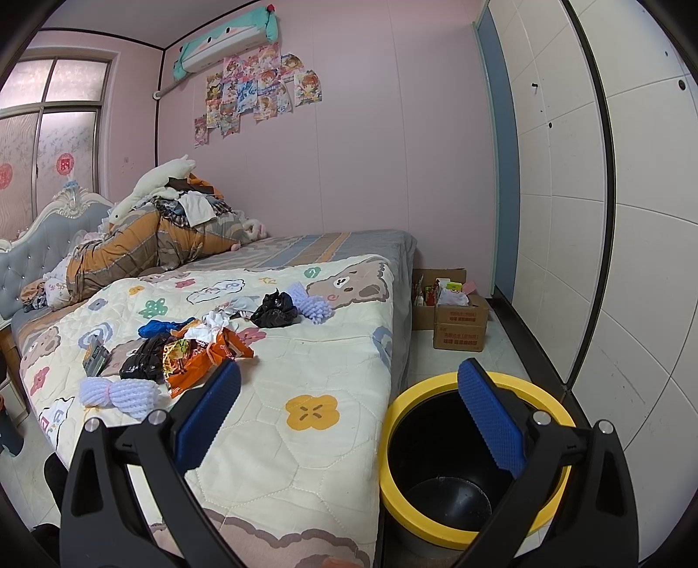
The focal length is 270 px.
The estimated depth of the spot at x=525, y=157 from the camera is 39.1 inches.
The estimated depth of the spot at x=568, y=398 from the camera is 25.5 inches.
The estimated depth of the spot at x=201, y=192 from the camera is 60.6 inches.
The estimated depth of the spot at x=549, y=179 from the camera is 31.8 inches.
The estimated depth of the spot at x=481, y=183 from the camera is 60.1 inches.
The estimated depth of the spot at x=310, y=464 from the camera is 8.0 inches.
